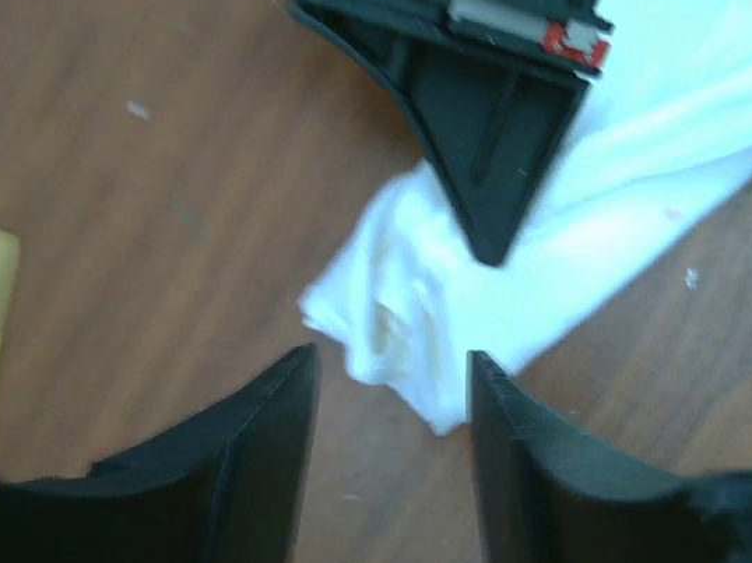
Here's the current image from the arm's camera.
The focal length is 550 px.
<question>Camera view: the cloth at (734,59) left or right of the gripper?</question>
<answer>Relative to the end effector, the cloth falls on the right.</answer>
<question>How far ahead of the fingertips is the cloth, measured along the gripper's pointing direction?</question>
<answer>Along the gripper's pointing direction, the cloth lies ahead of the fingertips by 0.126 metres.</answer>
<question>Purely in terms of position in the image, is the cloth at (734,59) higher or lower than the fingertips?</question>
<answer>The cloth at (734,59) is higher in the image.</answer>
